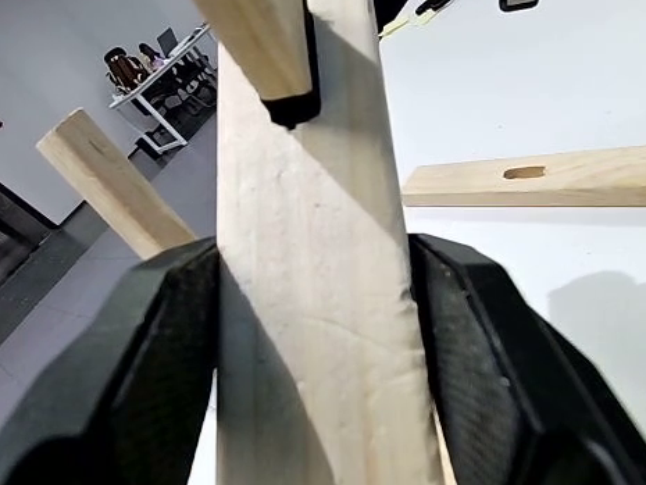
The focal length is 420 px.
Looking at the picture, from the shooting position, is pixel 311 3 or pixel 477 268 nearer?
pixel 477 268

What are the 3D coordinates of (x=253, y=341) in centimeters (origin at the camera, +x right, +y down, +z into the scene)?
(-1.3, 1.9, 8.0)

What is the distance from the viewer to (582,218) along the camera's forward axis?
0.293 m

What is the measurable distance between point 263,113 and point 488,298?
0.062 m

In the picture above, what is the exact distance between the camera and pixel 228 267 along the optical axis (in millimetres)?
84

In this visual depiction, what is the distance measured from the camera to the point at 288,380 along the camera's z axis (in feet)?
0.253

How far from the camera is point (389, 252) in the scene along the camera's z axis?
0.261ft

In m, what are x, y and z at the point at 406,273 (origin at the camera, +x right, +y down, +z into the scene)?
(0.016, 0.006, 0.079)

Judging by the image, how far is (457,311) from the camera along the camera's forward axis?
0.213 ft

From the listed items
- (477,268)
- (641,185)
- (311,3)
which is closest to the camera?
(477,268)

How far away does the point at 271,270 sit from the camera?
0.271 feet

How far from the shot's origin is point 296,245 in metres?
0.083

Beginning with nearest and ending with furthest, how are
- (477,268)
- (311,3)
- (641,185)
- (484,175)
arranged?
(477,268) → (311,3) → (641,185) → (484,175)

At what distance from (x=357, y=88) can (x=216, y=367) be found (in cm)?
6.5

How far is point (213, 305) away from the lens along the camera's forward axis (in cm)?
8.1

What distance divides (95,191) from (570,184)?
0.303 m

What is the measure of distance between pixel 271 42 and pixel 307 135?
0.072 feet

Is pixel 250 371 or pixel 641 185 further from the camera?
pixel 641 185

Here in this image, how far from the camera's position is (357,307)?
0.078 metres

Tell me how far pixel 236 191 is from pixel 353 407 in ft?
0.160

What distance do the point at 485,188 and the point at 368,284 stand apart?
307 millimetres

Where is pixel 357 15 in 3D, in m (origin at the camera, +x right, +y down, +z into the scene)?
(0.008, -0.053, 0.098)
